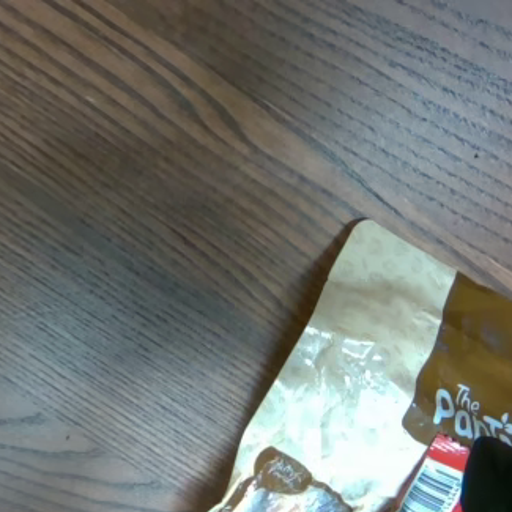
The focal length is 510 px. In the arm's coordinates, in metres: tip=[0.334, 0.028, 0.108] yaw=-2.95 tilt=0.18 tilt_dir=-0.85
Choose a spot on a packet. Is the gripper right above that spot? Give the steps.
Packet: pixel (424, 359)
Going straight down, the gripper lands at: (211, 286)
Offset right in the picture: about 0.080 m
Offset up in the picture: about -0.020 m
Picture right, in the arm's axes = (cos(yaw), sin(yaw)) = (cos(-2.95), sin(-2.95)) = (-0.982, -0.190)
Picture up, in the arm's axes = (-sin(yaw), cos(yaw)) = (0.190, -0.982)
Move = offset right * picture right + offset up * picture up = 0.080 * (-0.982, -0.190) + (-0.020) * (0.190, -0.982) = (-0.082, 0.004) m
New position = tip + move = (0.334, 0.028) + (-0.082, 0.004) = (0.252, 0.032) m
Length of the move = sqrt((-0.082)^2 + 0.004^2) = 0.082 m
Lined up (within 0.02 m)? 0.082 >= 0.02, so no
